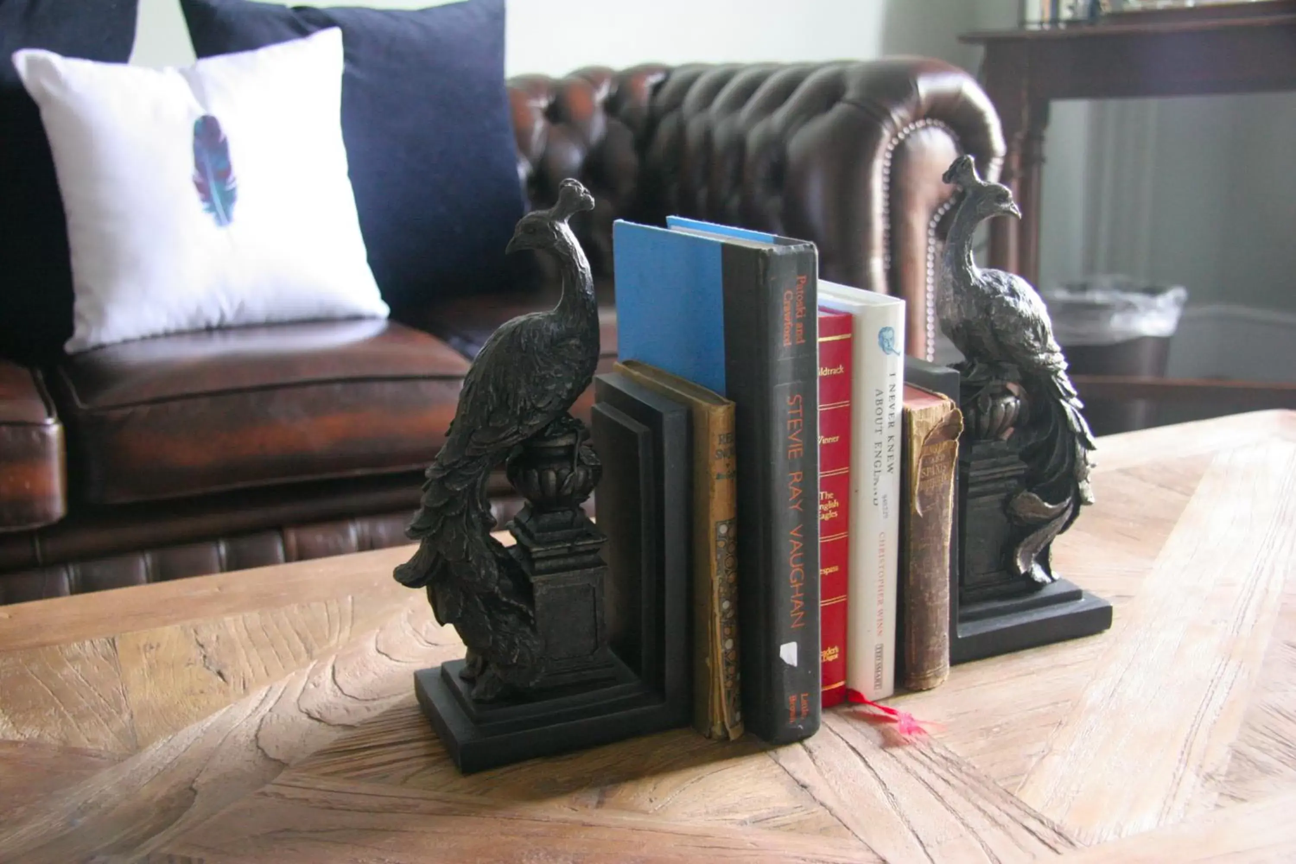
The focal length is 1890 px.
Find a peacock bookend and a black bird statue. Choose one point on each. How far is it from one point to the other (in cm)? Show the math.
Peacock bookend: pixel (551, 553), depth ≈ 104.9 cm
Black bird statue: pixel (485, 440), depth ≈ 102.5 cm
Offset across the image ≈ 7.2 cm
Depth offset = 104.9 - 102.5 = 2.4 cm
Straight-line distance = sqrt(offset across the image^2 + depth offset^2) = sqrt(7.2^2 + 2.4^2) = 7.6 cm
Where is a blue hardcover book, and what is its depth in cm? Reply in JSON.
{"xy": [773, 394], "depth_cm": 101.1}
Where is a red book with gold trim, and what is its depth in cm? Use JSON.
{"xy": [835, 492], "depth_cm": 107.0}
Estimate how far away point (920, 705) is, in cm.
109.3
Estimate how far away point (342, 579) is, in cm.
129.5
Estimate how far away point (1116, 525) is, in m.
1.367
